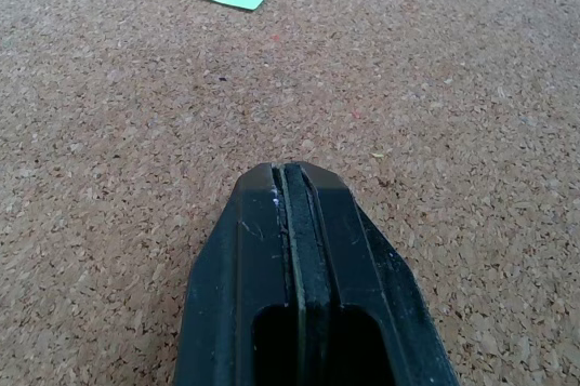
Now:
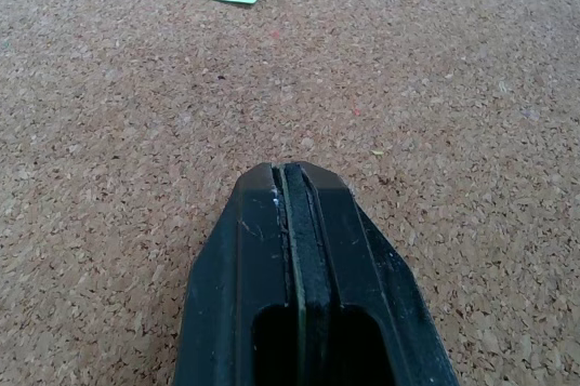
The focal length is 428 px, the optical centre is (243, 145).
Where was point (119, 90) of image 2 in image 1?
[121, 90]
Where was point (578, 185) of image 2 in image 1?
[576, 190]
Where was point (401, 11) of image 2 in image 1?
[402, 16]
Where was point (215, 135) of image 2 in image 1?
[216, 136]
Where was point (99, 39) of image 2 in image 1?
[101, 39]
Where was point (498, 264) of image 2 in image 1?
[496, 266]
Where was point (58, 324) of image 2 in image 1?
[58, 322]
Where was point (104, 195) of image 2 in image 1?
[105, 193]
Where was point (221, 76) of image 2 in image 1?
[222, 77]
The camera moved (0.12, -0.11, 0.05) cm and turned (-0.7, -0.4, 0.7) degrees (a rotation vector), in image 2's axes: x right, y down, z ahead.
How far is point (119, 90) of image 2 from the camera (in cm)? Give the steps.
Same point in image 1: (121, 90)
Lens distortion: small
Corrected for the turn = (121, 90) rotated by (0.7, 0.4, -0.7) degrees = (123, 86)
Parallax in x = 123 - 119 = 4 px, too small to triangulate
Depth ≈ 13.3 cm
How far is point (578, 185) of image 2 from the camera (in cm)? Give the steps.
Same point in image 1: (576, 190)
Lens distortion: too large to triangulate
Depth ≈ 11.1 cm
